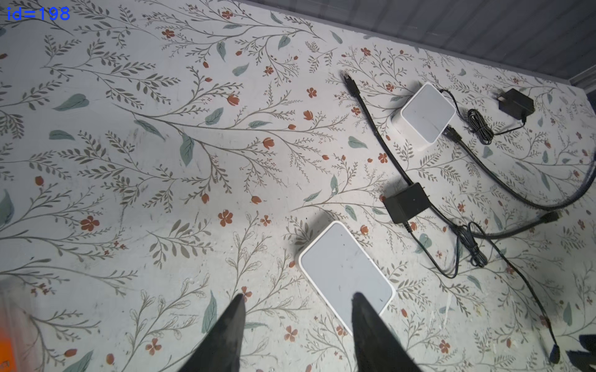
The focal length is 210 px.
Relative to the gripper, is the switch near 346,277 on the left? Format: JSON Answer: {"result": false}
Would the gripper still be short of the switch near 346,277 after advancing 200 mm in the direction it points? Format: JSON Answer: {"result": false}
